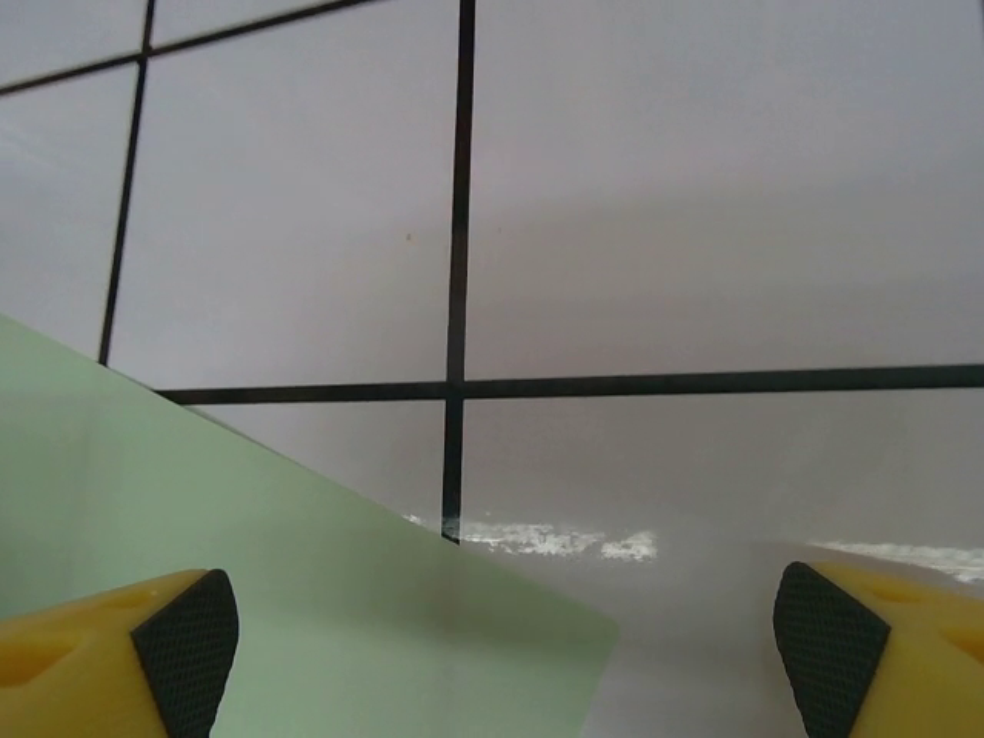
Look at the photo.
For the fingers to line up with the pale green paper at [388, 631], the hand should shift 0.023 m to the left.
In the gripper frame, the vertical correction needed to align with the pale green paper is 0.028 m down.
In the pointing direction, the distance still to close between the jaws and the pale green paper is 0.018 m.
